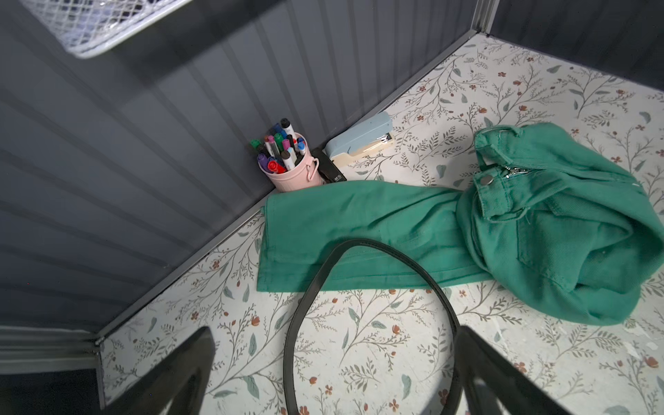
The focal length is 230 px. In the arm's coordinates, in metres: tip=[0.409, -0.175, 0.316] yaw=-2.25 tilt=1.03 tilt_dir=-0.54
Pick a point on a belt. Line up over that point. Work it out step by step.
Belt: pixel (362, 242)
Where the gripper would land: (377, 351)
Gap right in the image ≈ -0.009 m
Gap up in the image ≈ 0.155 m
Image right, in the arm's axes = (cos(yaw), sin(yaw)) = (cos(-2.25), sin(-2.25)) = (-0.628, -0.778)
Image up, in the arm's axes = (-sin(yaw), cos(yaw)) = (0.778, -0.628)
Move = gap right * image right + gap up * image up = -0.009 * (-0.628, -0.778) + 0.155 * (0.778, -0.628) = (0.126, -0.090) m
Target = tip + move = (0.409, -0.175) + (0.126, -0.090) = (0.535, -0.265) m
Distance to move = sqrt(0.126^2 + (-0.090)^2) = 0.155 m
Already lined up (within 0.02 m)? 0.155 >= 0.02, so no
